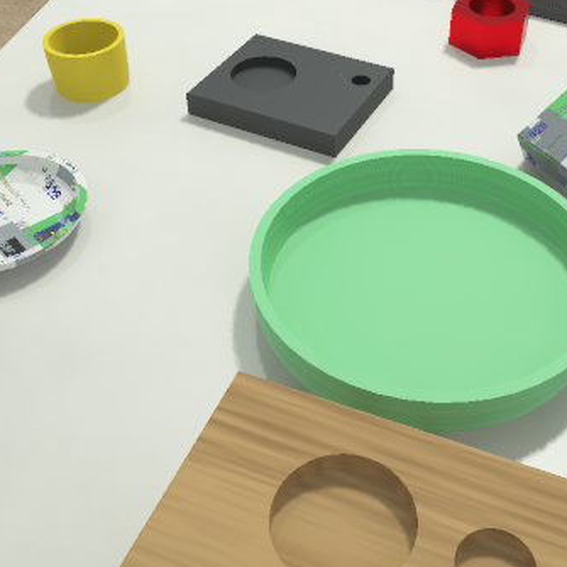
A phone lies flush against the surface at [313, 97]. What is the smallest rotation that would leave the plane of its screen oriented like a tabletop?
roughly 0 degrees
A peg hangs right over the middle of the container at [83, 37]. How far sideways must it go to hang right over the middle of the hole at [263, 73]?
roughly 9cm
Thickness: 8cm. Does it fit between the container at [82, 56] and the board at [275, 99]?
no
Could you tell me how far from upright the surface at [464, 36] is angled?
roughly 0 degrees
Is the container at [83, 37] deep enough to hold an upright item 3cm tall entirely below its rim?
no
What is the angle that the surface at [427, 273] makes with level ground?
roughly 0 degrees
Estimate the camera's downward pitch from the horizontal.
roughly 45 degrees
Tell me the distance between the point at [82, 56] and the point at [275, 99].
roughly 9cm
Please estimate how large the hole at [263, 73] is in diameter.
roughly 3cm
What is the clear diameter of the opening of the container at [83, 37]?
roughly 3cm
